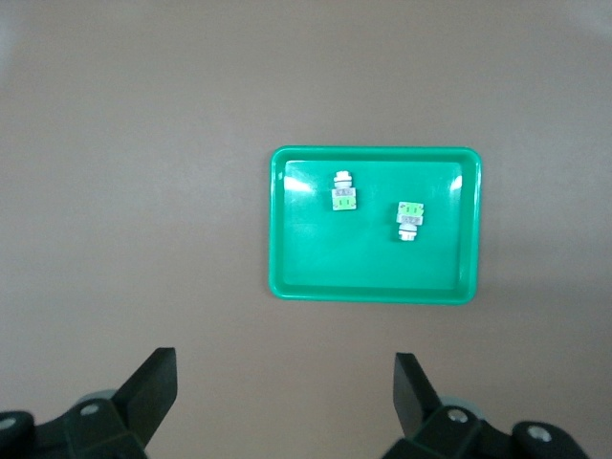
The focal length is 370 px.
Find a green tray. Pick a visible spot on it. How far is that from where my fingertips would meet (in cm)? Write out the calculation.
Where the fingertips would meet: pixel (285, 373), depth ≈ 16.4 cm
Green tray: pixel (337, 255), depth ≈ 62.9 cm
Forward = object depth - fingertip depth = 62.9 - 16.4 = 46.5 cm
Right of the fingertips ≈ 5.8 cm
Down from the fingertips ≈ -2.5 cm
Total distance = √(forward² + right² + down²) = √(46.5² + 5.8² + (-2.5)²) = 46.9 cm
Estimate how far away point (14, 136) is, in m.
0.65
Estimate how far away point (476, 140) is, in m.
0.60
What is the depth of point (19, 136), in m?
0.65
